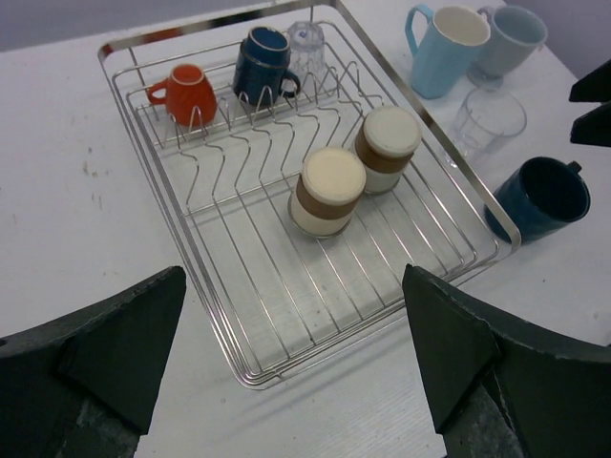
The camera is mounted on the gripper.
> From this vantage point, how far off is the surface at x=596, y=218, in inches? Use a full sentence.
The distance from the camera to the surface at x=596, y=218 is 21.1 inches.
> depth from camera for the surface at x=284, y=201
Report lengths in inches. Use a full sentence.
The depth of the surface at x=284, y=201 is 18.6 inches.
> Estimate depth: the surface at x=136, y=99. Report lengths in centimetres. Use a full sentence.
The surface at x=136, y=99 has a depth from the camera of 51.0 centimetres.
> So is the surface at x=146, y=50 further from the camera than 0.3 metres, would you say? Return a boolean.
true
